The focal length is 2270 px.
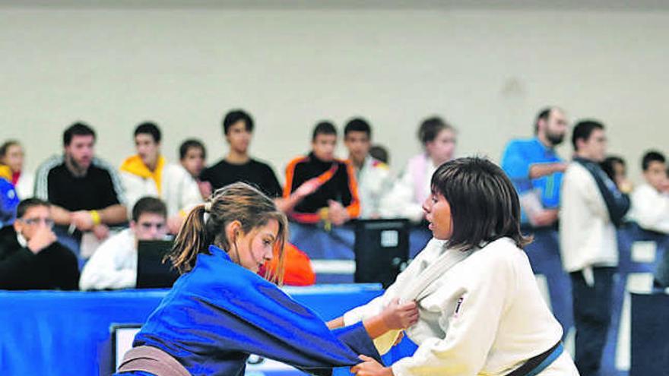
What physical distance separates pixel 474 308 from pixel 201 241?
94cm

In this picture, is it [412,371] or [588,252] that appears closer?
[412,371]

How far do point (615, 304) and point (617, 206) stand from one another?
1.07 meters

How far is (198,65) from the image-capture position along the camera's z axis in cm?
2219

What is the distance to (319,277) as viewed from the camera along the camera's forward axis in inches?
581

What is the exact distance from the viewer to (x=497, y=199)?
7222mm

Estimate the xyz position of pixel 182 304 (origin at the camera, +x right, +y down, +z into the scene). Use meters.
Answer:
(-0.47, 0.36, 7.03)

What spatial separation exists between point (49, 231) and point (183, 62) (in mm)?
10137

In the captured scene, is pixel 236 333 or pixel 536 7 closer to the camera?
pixel 236 333

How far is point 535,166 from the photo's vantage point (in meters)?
15.6

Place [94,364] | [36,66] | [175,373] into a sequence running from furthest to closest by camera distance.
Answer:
[36,66], [94,364], [175,373]

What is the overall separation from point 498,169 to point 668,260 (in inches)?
220

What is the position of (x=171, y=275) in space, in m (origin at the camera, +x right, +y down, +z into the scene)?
(-0.78, 0.42, 10.90)

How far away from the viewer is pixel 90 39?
21742 millimetres

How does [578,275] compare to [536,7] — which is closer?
[578,275]

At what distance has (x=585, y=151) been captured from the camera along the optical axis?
48.9 feet

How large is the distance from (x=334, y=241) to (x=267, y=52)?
307 inches

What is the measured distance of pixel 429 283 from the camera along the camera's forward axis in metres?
7.56

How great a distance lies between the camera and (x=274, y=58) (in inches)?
883

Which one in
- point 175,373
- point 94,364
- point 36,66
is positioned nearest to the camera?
point 175,373

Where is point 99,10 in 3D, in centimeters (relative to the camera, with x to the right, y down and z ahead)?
(-225, -170, 2168)

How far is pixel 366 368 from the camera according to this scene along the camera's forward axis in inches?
296

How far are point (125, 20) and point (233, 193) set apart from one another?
14524mm
